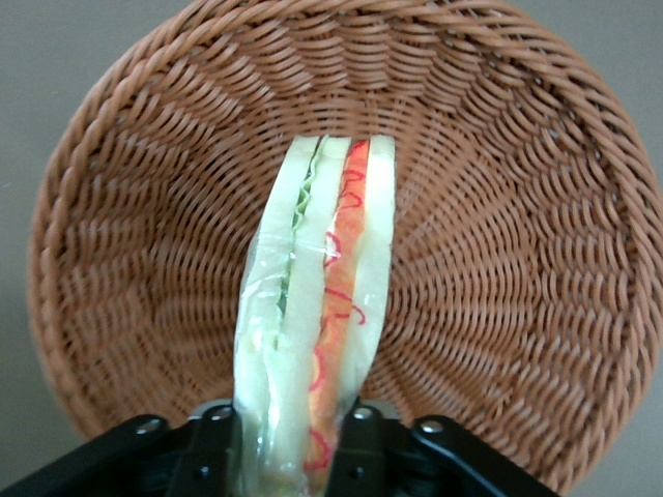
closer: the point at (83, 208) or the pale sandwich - The pale sandwich
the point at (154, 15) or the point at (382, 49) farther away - The point at (154, 15)
